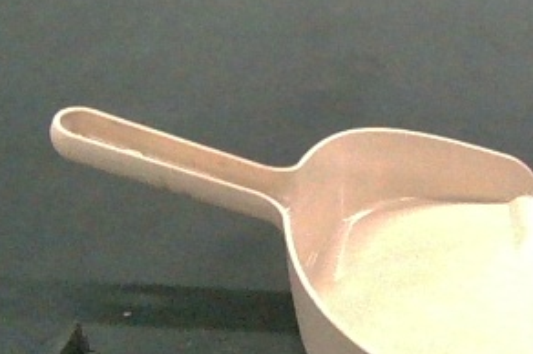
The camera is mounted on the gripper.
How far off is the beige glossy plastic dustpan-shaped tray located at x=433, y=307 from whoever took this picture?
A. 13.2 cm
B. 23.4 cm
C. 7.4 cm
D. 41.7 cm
D.
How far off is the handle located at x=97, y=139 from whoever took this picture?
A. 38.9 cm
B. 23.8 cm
A.
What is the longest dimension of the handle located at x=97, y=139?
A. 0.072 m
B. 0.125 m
B.
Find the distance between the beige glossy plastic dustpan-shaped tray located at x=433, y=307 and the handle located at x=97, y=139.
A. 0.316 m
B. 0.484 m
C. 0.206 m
C.
